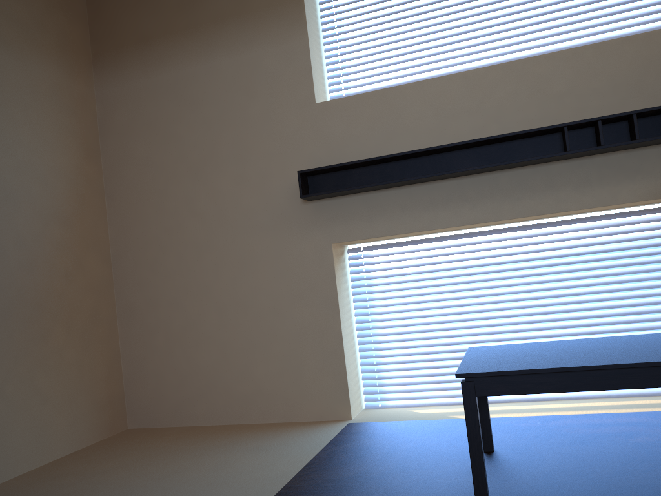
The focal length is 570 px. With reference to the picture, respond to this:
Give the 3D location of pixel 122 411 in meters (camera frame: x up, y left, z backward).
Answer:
(-1.32, 1.85, -5.09)

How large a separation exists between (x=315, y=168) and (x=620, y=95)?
7.22 feet

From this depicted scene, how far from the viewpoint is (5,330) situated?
402cm

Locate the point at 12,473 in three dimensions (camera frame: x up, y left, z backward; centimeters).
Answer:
(-145, 219, -394)

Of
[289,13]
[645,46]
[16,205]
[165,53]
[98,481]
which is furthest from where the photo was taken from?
[165,53]

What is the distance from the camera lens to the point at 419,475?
3083 mm

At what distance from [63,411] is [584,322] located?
406 cm

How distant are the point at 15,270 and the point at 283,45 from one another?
106 inches

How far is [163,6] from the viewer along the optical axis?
5032 mm

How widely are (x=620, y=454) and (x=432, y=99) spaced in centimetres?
271

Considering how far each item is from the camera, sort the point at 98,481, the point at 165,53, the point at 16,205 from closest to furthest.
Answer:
1. the point at 98,481
2. the point at 16,205
3. the point at 165,53

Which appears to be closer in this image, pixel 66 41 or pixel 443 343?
pixel 443 343

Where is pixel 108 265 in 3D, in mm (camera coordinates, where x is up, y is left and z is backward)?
(-18, 1993, -5143)

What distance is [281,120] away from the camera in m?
4.69

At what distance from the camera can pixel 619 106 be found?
3.94 m

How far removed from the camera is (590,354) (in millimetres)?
2707

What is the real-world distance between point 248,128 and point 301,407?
2345 millimetres

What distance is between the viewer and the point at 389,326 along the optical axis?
477 centimetres

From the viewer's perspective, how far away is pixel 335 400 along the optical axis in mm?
4544

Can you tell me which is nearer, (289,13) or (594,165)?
(594,165)

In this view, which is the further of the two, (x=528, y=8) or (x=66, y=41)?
(x=66, y=41)

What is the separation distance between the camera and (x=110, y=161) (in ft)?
17.0

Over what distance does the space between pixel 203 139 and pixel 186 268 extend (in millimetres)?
1124
